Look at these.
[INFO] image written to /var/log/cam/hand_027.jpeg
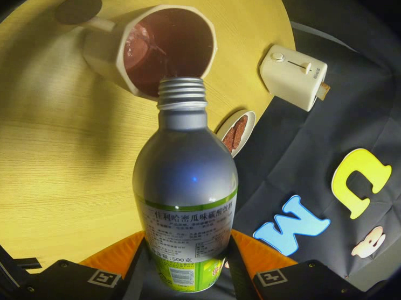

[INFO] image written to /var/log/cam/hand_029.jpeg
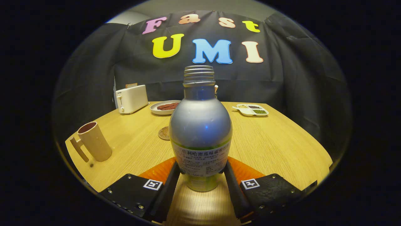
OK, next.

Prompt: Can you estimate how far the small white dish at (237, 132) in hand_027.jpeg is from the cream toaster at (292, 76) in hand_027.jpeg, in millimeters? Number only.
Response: 288

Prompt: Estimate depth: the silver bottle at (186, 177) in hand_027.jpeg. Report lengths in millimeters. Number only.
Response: 81

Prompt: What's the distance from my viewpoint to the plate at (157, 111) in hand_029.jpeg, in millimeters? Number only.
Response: 456

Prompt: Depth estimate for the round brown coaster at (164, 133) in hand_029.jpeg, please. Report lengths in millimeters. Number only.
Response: 318

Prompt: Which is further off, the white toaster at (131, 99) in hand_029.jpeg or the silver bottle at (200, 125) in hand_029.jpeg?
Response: white toaster

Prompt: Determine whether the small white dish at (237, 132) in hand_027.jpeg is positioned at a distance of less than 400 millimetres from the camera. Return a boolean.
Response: false

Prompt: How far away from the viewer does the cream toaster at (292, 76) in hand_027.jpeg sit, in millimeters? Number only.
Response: 375

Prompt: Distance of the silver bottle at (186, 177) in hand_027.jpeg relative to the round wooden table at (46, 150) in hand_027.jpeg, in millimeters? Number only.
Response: 268

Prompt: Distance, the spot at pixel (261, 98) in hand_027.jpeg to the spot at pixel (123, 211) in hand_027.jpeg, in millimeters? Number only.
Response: 602

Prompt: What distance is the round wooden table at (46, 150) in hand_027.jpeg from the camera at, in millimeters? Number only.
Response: 202

